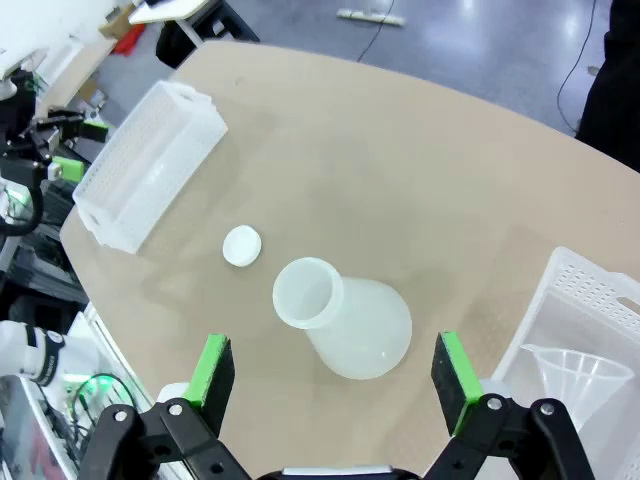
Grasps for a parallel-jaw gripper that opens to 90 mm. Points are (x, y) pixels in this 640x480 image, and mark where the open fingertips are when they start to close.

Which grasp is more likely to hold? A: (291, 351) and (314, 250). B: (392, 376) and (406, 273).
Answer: A

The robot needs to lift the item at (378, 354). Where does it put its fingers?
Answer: [[293, 349], [365, 268]]

